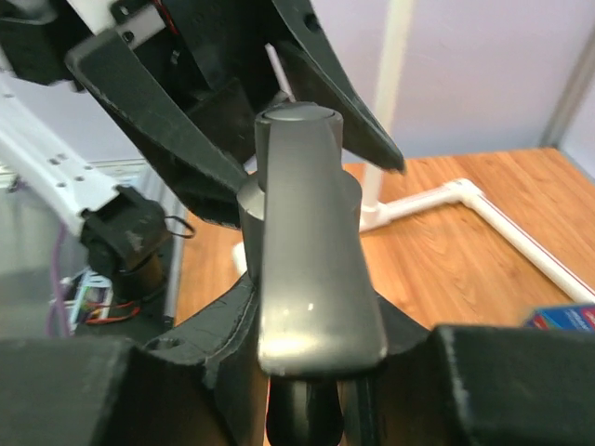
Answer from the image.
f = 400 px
What's the distance to pixel (28,231) from the camera position?
Roughly 60.8 centimetres

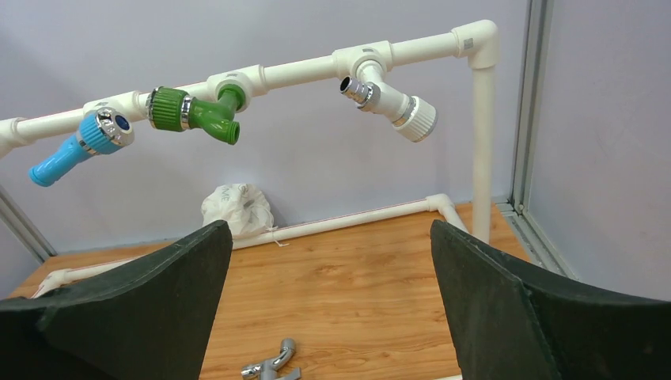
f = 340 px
What's the distance to pixel (453,40) from the camera position?
Roughly 36.6 centimetres

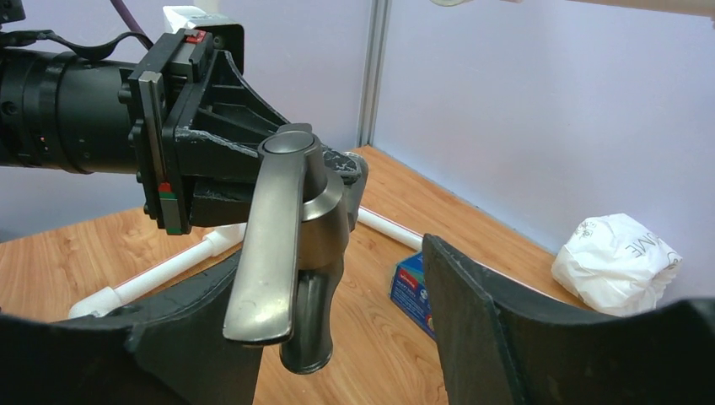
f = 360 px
What's the distance to pixel (86,124) from the camera position?
Roughly 15.9 centimetres

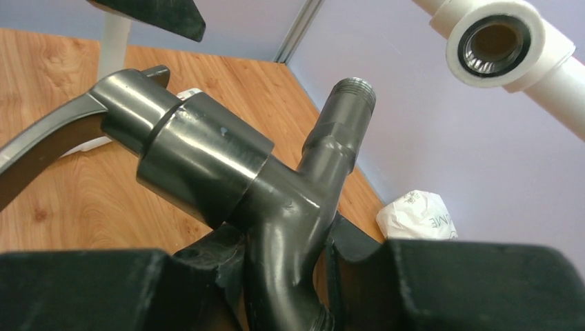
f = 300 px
What's the distance to pixel (98,141) from the camera position?
Roughly 41.2 centimetres

